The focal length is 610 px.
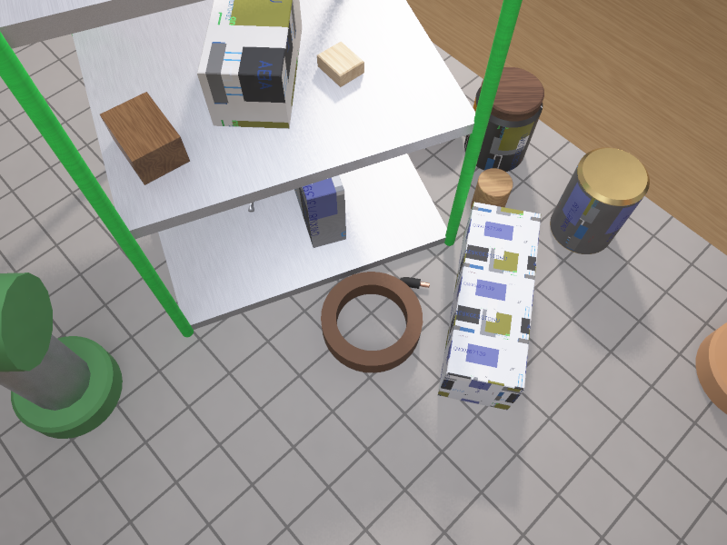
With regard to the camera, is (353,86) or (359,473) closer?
(353,86)

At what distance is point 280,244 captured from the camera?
2.276 ft

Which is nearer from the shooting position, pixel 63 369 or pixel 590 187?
pixel 63 369

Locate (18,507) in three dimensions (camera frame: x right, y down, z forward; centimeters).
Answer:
(-32.8, 22.3, 57.5)

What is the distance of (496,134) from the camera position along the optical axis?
69.3cm

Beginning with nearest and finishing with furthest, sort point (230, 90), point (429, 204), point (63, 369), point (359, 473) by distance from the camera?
point (230, 90), point (63, 369), point (359, 473), point (429, 204)

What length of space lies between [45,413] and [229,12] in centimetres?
40.9

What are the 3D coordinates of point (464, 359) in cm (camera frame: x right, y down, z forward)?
(9.5, 8.2, 57.0)

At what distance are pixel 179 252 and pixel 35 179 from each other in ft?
0.741

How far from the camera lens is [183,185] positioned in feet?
1.623

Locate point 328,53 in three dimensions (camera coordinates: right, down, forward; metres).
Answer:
(-0.031, -0.197, 0.543)

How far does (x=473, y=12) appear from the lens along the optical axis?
208.4 cm

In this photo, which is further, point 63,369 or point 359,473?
point 359,473

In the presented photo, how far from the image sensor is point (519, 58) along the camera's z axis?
6.510ft

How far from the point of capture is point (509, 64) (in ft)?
6.472

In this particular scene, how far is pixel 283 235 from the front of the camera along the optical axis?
2.295 ft

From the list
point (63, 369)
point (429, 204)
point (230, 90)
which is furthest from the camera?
point (429, 204)

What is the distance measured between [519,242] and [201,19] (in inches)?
15.19

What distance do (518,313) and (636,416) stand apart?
6.66 inches

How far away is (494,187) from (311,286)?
235mm

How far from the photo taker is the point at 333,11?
1.937 ft

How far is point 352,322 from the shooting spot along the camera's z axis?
0.665 m

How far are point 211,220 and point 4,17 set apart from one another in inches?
16.10
